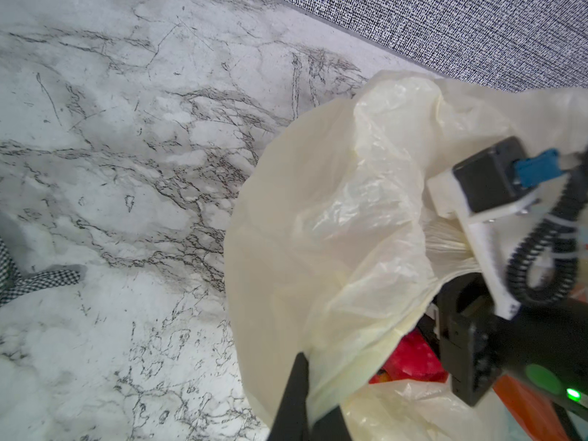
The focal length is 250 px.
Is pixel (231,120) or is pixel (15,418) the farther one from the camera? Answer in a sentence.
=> Comparing pixel (15,418) and pixel (231,120), the more distant object is pixel (231,120).
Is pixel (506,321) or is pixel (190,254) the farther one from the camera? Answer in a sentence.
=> Comparing pixel (190,254) and pixel (506,321), the more distant object is pixel (190,254).
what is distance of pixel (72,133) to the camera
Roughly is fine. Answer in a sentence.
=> The photo places pixel (72,133) at a depth of 25 centimeters.
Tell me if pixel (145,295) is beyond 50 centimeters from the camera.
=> No
